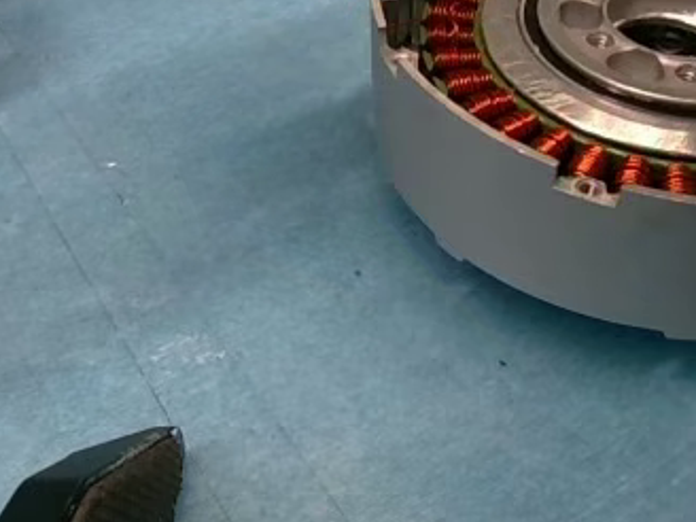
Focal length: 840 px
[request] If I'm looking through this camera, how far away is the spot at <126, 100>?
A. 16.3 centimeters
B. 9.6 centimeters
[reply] A
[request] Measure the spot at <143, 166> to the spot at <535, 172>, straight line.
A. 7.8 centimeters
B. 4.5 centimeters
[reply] A
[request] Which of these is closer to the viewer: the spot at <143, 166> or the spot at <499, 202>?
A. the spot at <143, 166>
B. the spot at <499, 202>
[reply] B
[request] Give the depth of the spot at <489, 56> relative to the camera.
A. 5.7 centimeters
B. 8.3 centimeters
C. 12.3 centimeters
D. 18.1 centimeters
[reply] C
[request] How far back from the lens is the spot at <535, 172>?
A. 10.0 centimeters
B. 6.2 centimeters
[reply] A
